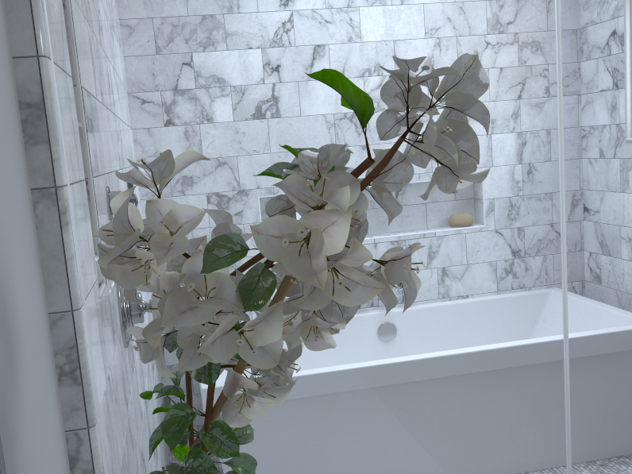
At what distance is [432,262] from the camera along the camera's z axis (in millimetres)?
5008

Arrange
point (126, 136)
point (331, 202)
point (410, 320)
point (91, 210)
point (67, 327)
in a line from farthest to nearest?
point (126, 136), point (410, 320), point (91, 210), point (67, 327), point (331, 202)

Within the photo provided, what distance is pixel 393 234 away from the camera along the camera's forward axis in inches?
203

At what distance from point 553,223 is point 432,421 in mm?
1833

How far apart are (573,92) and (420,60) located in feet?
17.0

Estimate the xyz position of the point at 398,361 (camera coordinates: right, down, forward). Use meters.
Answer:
(0.48, 0.73, 4.12)

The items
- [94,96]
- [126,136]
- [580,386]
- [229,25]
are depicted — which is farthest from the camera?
[229,25]

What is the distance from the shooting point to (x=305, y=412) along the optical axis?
4.18m

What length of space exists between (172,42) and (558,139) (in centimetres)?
311

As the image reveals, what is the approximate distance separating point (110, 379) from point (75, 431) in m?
2.88

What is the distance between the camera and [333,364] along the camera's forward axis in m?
4.84

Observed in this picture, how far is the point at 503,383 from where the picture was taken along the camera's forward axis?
393 cm

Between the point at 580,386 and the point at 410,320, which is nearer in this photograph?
the point at 580,386

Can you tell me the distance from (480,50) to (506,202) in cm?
124

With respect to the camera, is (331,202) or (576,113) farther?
(576,113)

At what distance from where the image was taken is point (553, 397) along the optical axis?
3.85 m

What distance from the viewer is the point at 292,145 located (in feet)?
18.0

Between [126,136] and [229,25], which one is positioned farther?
[229,25]

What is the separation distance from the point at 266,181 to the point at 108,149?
1349mm

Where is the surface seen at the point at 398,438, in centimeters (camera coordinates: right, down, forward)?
(46, 114, 395)

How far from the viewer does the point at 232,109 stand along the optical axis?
222 inches

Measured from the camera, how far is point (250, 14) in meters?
5.76

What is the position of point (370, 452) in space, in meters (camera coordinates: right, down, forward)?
(0.31, 1.22, 3.96)
